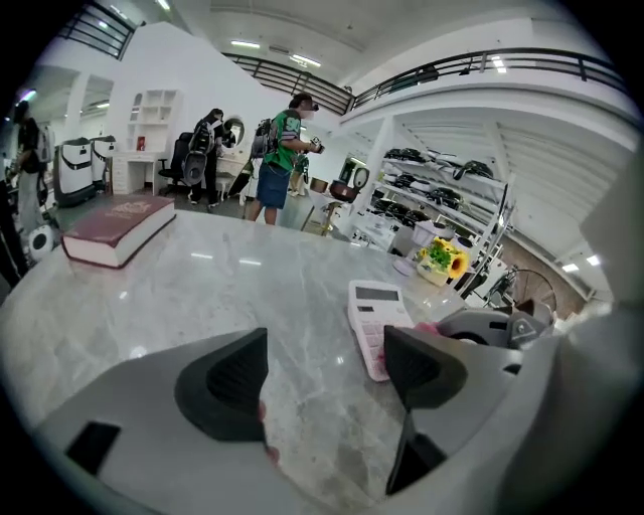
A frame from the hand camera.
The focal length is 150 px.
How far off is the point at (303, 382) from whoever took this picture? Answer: Around 13.0 centimetres.
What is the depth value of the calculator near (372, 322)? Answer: Depth: 21.1 centimetres.
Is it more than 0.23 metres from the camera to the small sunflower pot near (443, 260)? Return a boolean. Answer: True
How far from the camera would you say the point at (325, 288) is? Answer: Close to 28.0 centimetres.
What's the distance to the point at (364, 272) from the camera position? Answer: I'd say 39.4 centimetres.
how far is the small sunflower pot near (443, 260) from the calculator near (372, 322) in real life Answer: Somewhere around 41.7 centimetres.
